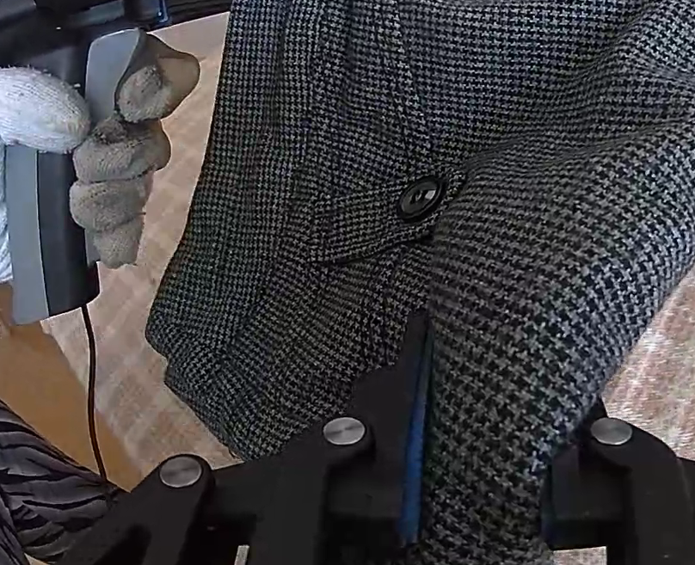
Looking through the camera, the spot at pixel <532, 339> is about 4 inches away.
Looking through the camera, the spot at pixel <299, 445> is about 3 inches away.
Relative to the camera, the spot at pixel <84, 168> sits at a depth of 7 inches.
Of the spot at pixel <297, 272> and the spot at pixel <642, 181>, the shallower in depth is the spot at pixel <642, 181>.
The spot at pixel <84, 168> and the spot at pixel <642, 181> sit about 7 inches from each other.
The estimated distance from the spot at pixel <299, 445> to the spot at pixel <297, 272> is 4 inches.
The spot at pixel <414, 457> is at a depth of 3 inches.
